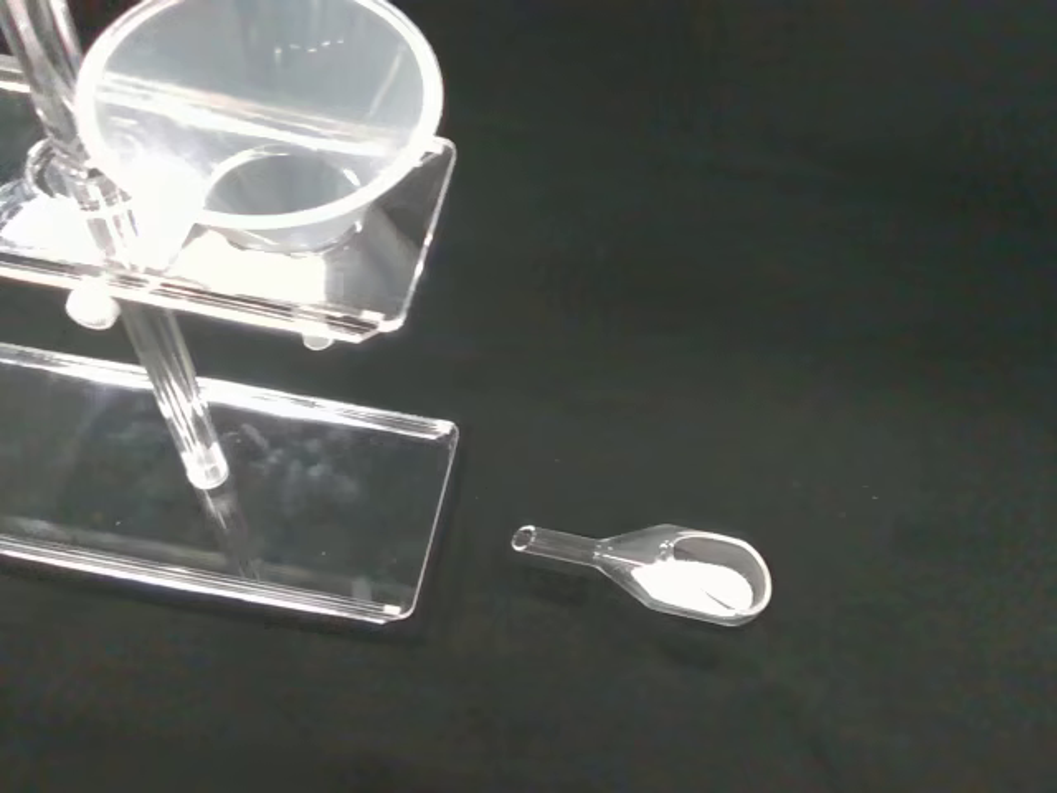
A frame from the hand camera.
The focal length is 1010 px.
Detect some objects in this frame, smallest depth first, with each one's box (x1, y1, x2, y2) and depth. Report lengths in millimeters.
1. clear glass tube: [0, 0, 228, 489], 247 mm
2. clear plastic funnel: [76, 0, 443, 253], 280 mm
3. white powder: [633, 560, 753, 615], 416 mm
4. glass weighing scoop: [512, 524, 771, 626], 418 mm
5. clear acrylic stand: [0, 0, 457, 623], 434 mm

